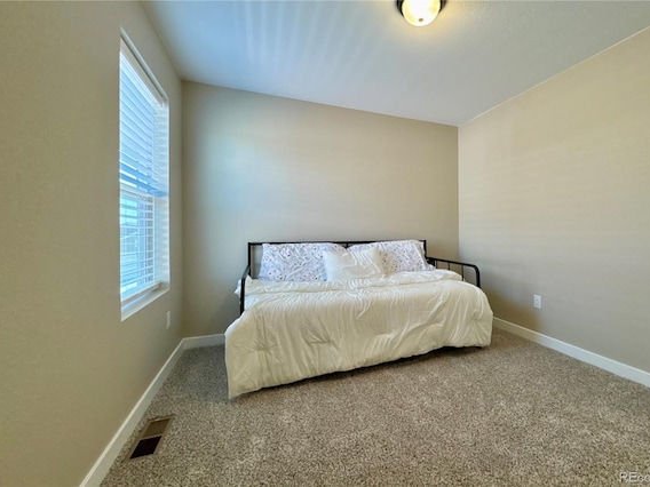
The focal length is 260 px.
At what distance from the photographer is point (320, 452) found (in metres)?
1.15

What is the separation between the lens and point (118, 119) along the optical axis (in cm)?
122

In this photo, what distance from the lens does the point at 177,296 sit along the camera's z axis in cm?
210

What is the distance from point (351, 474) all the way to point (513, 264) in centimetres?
233

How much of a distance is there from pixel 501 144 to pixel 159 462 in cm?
342

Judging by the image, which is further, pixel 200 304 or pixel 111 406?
pixel 200 304

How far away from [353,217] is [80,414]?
7.63 ft

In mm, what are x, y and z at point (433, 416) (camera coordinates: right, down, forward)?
(565, 904, 1346)

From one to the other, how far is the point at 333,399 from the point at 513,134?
275 centimetres

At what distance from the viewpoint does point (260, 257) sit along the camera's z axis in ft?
8.07

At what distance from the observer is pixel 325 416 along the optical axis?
1364mm

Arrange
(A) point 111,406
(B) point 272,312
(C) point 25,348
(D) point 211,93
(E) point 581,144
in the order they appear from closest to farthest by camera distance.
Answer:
(C) point 25,348 → (A) point 111,406 → (B) point 272,312 → (E) point 581,144 → (D) point 211,93

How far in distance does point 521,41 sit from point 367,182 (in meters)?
1.52

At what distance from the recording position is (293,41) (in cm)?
174

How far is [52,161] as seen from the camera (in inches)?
32.5

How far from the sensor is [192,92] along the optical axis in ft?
7.39

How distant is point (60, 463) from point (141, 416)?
0.58m

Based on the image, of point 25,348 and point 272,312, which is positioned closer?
point 25,348

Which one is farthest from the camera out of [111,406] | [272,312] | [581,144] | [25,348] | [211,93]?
[211,93]

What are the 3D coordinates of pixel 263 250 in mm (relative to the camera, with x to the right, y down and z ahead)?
(-556, 67, 2359)

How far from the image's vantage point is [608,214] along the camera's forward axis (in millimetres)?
1800

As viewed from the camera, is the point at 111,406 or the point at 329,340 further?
the point at 329,340

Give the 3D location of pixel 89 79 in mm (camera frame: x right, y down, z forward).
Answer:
(-910, -636, 1010)
